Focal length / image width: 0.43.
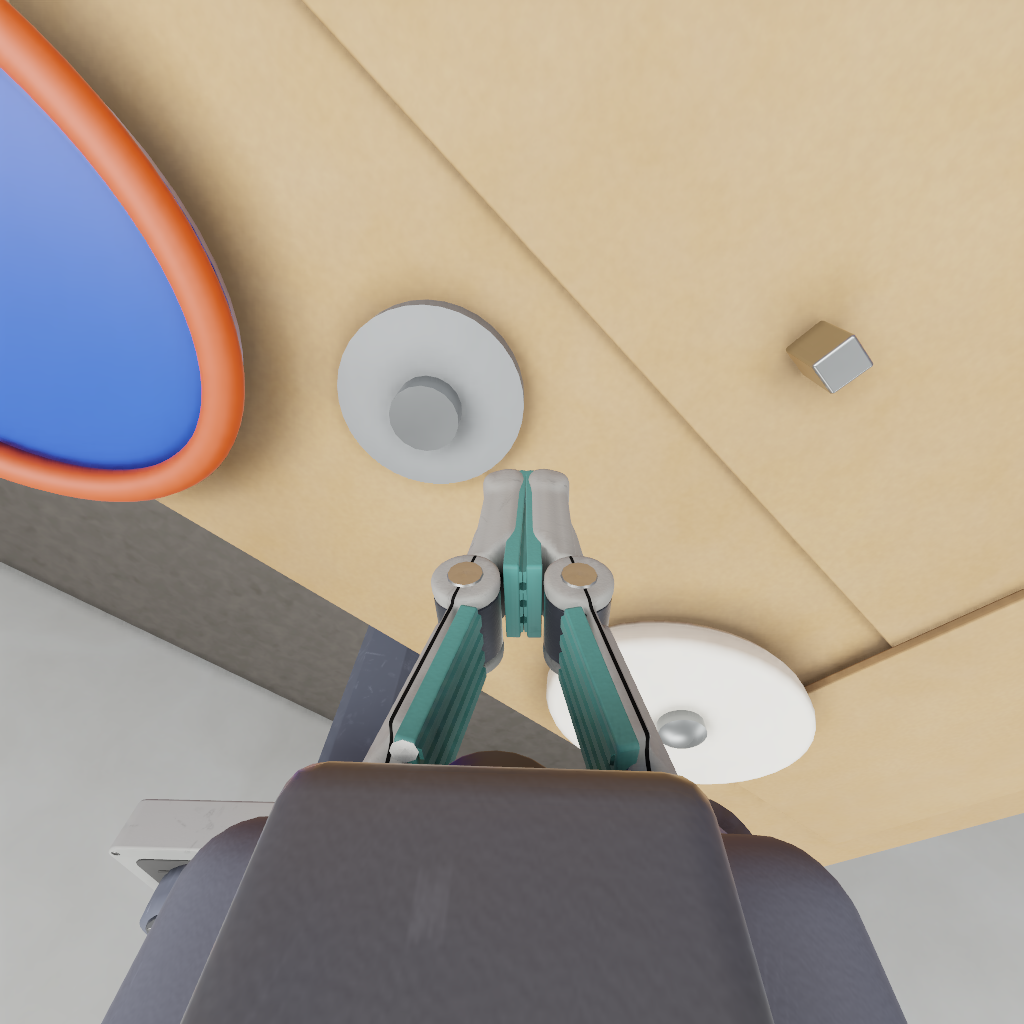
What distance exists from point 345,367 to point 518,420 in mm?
112

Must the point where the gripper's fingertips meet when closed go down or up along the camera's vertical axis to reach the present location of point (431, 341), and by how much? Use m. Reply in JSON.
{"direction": "up", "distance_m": 0.105}

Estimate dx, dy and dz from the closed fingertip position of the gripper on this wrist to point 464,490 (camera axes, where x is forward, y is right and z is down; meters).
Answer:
(0.223, -0.040, -0.021)

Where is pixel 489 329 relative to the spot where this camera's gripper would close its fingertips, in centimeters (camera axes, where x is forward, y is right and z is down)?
(14.4, -1.7, -11.4)

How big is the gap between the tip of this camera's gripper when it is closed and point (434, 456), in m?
0.20

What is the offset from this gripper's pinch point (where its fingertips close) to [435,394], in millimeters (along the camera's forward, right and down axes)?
(139, -49, -73)

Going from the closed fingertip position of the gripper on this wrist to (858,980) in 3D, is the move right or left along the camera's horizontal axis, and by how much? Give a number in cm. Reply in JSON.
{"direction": "right", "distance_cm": 2.5}

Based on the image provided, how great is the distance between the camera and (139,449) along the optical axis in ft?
1.01

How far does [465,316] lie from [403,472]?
115mm

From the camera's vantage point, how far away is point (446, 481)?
33.6cm

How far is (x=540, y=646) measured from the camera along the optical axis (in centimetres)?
45.7

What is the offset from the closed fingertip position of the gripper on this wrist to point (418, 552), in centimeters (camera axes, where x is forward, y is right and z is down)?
(25.9, -8.3, 2.9)

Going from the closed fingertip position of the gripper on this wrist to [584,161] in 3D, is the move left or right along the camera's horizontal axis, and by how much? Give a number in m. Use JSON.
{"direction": "right", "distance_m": 0.032}

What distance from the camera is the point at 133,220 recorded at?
0.737ft

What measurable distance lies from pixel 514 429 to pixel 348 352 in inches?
4.42

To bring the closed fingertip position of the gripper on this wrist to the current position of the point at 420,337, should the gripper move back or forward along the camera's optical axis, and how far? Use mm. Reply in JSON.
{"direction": "forward", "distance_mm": 138}

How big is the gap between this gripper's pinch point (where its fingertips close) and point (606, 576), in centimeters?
4.1

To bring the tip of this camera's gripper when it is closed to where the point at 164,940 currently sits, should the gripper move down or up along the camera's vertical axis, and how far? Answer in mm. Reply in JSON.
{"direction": "down", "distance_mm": 34}

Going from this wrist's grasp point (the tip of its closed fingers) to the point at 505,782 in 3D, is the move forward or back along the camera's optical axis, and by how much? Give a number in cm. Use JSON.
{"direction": "back", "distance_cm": 10.3}

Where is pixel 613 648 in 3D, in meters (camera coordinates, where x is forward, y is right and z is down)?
(0.094, 0.020, 0.027)
